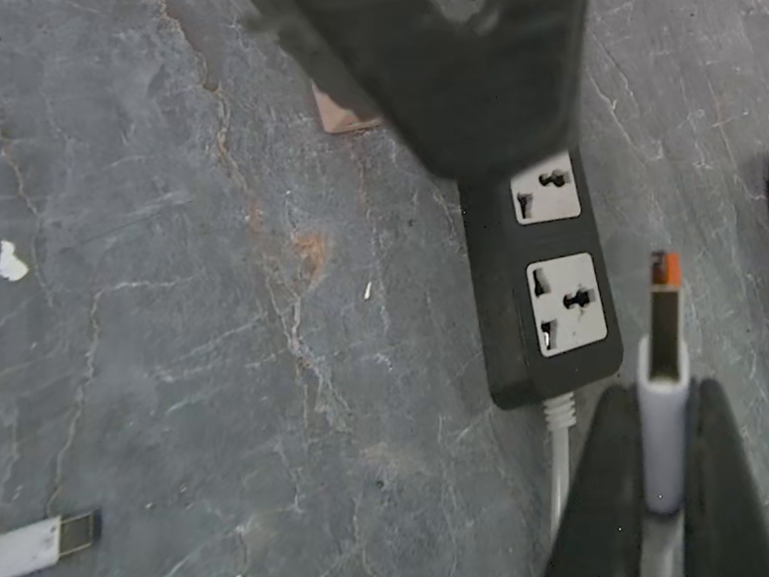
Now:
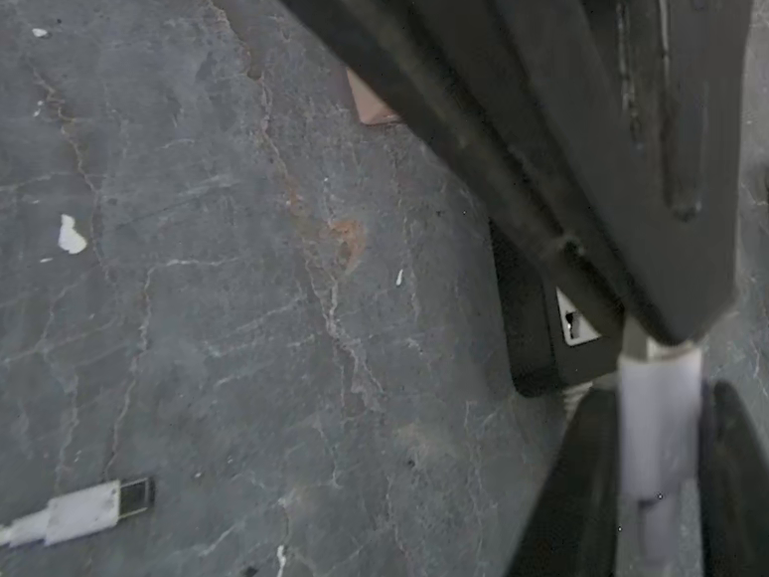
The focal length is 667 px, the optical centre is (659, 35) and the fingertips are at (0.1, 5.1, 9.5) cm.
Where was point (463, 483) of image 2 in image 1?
[436, 502]
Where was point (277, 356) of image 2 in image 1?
[235, 378]
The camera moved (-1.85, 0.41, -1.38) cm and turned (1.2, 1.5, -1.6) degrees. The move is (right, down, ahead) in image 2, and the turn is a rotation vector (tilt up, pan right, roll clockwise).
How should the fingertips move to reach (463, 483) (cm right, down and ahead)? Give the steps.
Match in image 1: (436, 502)
Lens distortion: small
Without the rotation = (436, 502) rotated by (-1.2, -1.5, 1.6) degrees = (399, 521)
Shift in x = 399 - 463 = -64 px
Pixels from centre = 399 - 659 = -260 px
Depth = (focal length * move right - pixels from centre * move ahead) / shift = (667 * (-1.85) - (-260) * (-1.38)) / (-64) = (-1233.95 - 358.8) / (-64) = -1592.75 / (-64) = 24.9 cm
Right of the camera: about -7.3 cm
Down from the camera: about 15.7 cm
Offset = (right, down, depth) - fingertips = (-7.3, 15.7, 24.9) - (0.1, 5.1, 9.5) = (-7.4, 10.6, 15.4) cm
Between the fingers? no
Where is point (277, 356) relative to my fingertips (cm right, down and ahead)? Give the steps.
Match in image 1: (235, 378)
Lens distortion: small
Without the rotation = (235, 378) rotated by (-1.2, -1.5, 1.6) degrees = (195, 389)
Shift in x = 195 - 277 = -82 px
Pixels from centre = 195 - 659 = -464 px
Depth = (focal length * move right - pixels from centre * move ahead) / shift = (667 * (-1.85) - (-464) * (-1.38)) / (-82) = (-1233.95 - 640.32) / (-82) = -1874.27 / (-82) = 22.9 cm
Right of the camera: about -13.2 cm
Down from the camera: about 10.2 cm
Offset = (right, down, depth) - fingertips = (-13.2, 10.2, 22.9) - (0.1, 5.1, 9.5) = (-13.3, 5.1, 13.4) cm
Between the fingers? no
